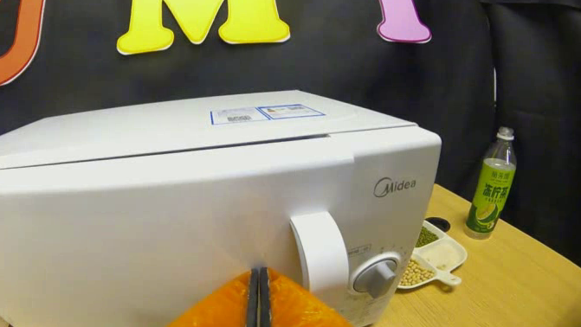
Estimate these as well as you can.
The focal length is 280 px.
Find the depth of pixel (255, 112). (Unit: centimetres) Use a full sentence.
Pixel (255, 112) has a depth from the camera of 21.0cm.

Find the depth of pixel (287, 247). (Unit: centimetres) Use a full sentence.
Pixel (287, 247) has a depth from the camera of 13.7cm.

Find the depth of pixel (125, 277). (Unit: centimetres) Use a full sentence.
Pixel (125, 277) has a depth from the camera of 11.6cm.

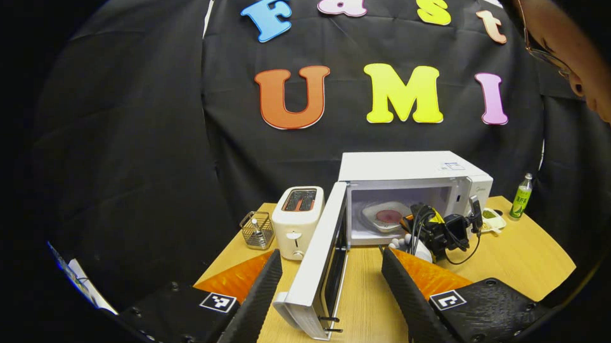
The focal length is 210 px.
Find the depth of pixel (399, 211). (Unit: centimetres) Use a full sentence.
Pixel (399, 211) has a depth from the camera of 58.3cm.

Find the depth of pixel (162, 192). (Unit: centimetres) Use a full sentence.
Pixel (162, 192) has a depth from the camera of 65.9cm.

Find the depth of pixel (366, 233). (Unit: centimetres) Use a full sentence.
Pixel (366, 233) has a depth from the camera of 52.9cm.

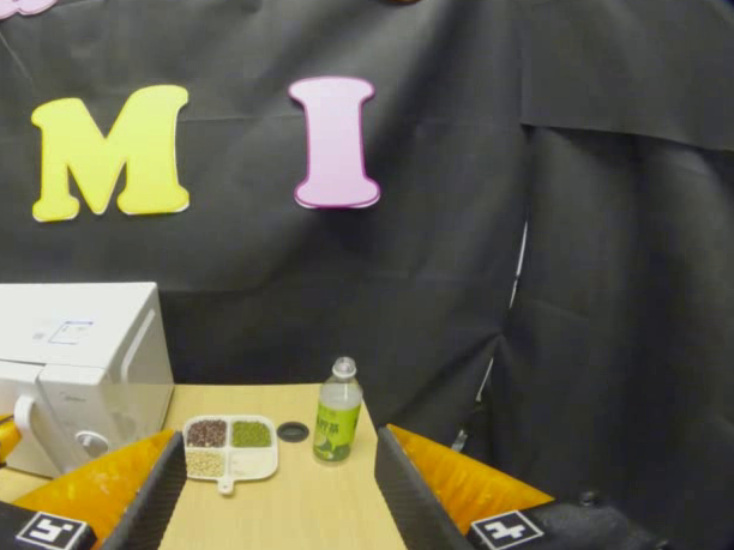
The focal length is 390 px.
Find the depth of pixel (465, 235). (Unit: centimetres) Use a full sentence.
Pixel (465, 235) has a depth from the camera of 84.0cm.

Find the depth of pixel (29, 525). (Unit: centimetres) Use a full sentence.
Pixel (29, 525) has a depth from the camera of 4.1cm.

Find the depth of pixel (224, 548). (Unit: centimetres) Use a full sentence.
Pixel (224, 548) has a depth from the camera of 34.5cm.

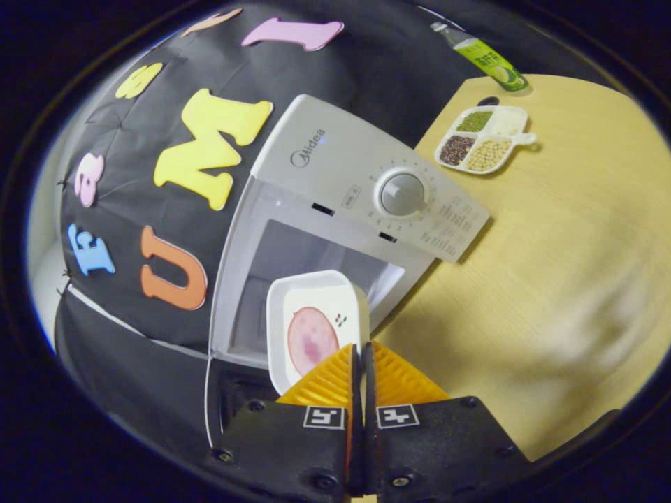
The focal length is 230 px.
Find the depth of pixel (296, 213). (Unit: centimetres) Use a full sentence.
Pixel (296, 213) has a depth from the camera of 19.6cm.

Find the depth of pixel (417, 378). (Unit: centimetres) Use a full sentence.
Pixel (417, 378) has a depth from the camera of 8.9cm.

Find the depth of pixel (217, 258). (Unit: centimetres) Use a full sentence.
Pixel (217, 258) has a depth from the camera of 60.8cm.

